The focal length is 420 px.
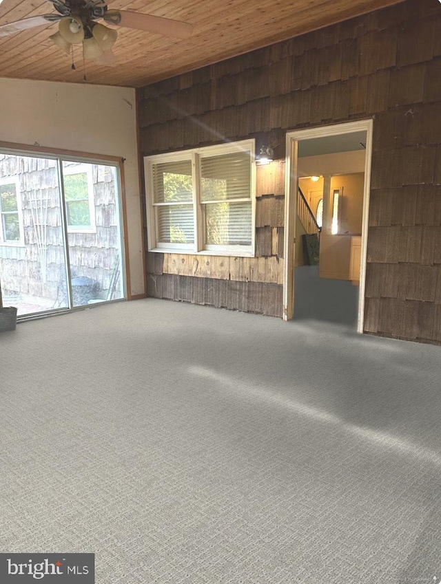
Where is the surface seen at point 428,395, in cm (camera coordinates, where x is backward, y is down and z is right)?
(-295, 73, 146)

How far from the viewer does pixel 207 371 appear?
344 cm

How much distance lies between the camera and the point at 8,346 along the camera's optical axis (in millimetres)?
4215

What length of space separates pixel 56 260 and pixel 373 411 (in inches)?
181

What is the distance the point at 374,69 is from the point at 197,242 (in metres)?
3.06

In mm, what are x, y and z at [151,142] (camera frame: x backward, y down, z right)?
(-6328, -2256, -1045)

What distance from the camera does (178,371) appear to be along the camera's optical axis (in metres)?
3.46

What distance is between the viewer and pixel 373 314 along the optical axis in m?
4.50

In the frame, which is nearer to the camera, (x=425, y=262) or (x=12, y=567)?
(x=12, y=567)

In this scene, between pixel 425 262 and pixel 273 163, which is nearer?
pixel 425 262

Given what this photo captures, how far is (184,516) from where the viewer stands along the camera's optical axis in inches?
68.8

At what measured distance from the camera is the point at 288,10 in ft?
12.9

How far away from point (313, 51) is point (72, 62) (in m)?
2.62

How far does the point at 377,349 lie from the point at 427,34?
2.93m

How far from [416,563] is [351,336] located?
311 centimetres

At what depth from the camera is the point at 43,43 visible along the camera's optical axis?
13.0 ft

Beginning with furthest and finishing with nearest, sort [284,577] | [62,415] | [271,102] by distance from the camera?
[271,102] > [62,415] > [284,577]

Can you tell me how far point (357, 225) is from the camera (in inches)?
364

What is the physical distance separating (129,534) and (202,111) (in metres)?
5.22

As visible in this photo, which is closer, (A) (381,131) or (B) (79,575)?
(B) (79,575)

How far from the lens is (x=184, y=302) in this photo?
6355mm

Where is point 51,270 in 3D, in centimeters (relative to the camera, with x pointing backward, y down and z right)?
(-572, -29, -231)

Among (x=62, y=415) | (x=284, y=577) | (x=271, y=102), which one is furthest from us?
(x=271, y=102)
